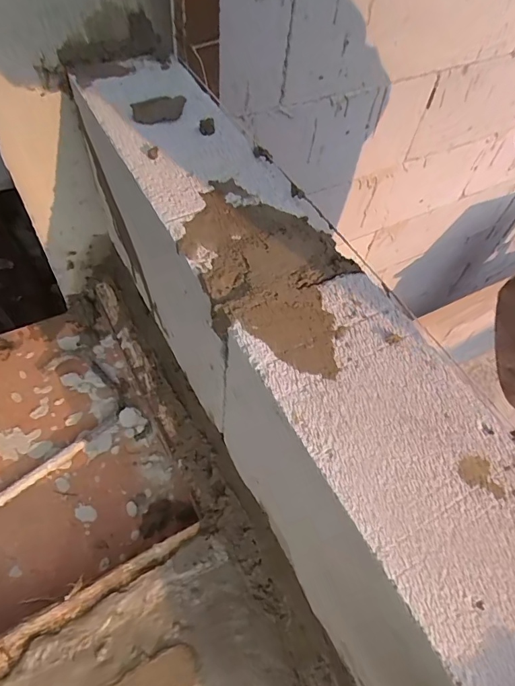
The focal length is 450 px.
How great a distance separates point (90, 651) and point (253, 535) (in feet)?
0.519

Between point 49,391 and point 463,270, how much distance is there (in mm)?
1612

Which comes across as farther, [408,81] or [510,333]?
[408,81]

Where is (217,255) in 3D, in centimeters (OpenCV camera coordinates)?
(-2.5, -5.6, 28.4)

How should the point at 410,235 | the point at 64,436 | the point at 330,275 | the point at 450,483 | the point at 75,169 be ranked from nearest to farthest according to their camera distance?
the point at 450,483 < the point at 330,275 < the point at 75,169 < the point at 64,436 < the point at 410,235

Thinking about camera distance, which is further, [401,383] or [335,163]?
[335,163]

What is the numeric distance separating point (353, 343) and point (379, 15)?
70.4 centimetres

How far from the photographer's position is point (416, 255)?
4.738ft

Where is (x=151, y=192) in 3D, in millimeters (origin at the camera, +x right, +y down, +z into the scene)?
(-74, -106, 310)

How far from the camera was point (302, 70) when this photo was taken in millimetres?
704

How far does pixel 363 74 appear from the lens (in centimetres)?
77.6

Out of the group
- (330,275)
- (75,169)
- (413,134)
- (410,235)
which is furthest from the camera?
(410,235)

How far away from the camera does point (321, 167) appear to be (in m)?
0.883

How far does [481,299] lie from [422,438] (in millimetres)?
2224

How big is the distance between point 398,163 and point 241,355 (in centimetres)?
93.5

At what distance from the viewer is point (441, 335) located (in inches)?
92.07

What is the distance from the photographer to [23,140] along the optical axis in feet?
1.364

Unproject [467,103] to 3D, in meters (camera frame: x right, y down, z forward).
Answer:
(0.461, -0.527, 0.982)

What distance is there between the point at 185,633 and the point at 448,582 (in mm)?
274

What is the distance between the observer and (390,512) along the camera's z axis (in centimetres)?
20.7

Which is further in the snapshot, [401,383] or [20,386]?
[20,386]

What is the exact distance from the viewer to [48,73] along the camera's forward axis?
1.255 ft

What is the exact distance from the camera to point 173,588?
394 millimetres
